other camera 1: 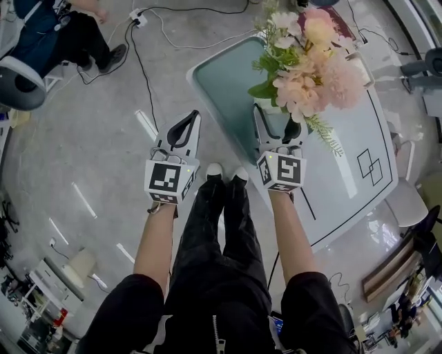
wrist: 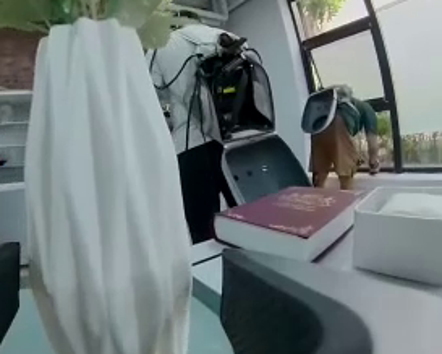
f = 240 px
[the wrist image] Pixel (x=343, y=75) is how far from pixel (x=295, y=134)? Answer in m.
It's about 0.84 metres.
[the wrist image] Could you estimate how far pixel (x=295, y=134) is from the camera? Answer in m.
Somewhere near 2.99 metres.
